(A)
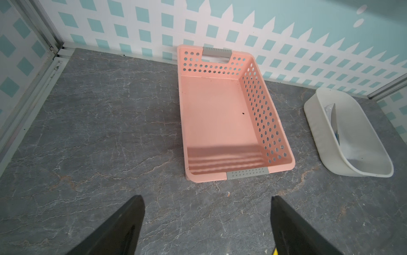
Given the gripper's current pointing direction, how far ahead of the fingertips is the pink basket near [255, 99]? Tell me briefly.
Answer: The pink basket near [255, 99] is 30.3 cm ahead.
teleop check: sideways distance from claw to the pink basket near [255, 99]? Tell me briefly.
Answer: 13.6 cm to the right or so.
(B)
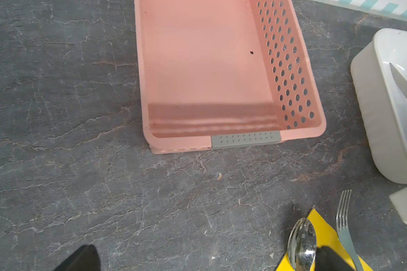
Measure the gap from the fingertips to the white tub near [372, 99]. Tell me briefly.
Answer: 40.5 cm from the fingertips.
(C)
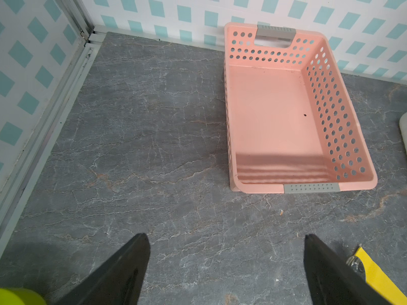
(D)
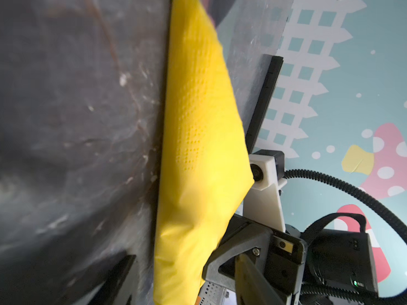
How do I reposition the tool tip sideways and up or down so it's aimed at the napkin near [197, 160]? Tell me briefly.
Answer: Just 0.7 cm to the right and 4.9 cm up.
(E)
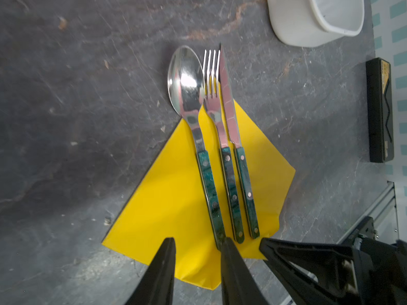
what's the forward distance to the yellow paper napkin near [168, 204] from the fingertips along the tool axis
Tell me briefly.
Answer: 7.5 cm along the approach axis.
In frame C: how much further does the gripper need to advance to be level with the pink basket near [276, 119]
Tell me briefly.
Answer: Roughly 27.9 cm ahead of the tips.
